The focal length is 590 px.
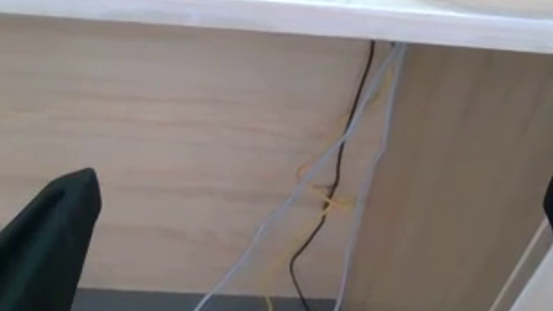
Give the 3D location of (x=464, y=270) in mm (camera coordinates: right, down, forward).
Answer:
(187, 116, 591)

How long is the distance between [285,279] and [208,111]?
45.5 cm

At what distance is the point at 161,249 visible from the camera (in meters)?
1.210

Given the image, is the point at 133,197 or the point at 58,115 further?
the point at 133,197

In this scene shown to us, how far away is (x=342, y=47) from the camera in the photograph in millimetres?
894

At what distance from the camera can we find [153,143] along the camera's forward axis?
1023 mm

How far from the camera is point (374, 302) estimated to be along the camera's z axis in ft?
3.174

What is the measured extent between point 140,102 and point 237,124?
15.7 cm

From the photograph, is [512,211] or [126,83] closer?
[512,211]

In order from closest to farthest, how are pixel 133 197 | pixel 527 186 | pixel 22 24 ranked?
pixel 527 186
pixel 22 24
pixel 133 197

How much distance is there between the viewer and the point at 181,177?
3.520 ft

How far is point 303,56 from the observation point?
90.3 centimetres

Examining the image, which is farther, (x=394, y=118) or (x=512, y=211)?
(x=394, y=118)

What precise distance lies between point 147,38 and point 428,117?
421mm

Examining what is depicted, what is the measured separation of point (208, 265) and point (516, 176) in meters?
0.844

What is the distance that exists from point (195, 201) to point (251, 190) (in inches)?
4.26

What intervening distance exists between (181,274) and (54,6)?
3.384 ft

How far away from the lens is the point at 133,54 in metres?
0.910

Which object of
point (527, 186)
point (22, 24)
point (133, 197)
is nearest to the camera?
point (527, 186)

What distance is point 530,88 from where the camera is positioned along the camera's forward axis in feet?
1.636

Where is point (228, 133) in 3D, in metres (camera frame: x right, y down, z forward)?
(-0.080, -0.035, 1.002)

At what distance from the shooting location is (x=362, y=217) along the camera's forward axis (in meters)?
1.107

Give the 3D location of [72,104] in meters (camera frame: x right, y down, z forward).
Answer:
(-0.327, -0.080, 0.975)
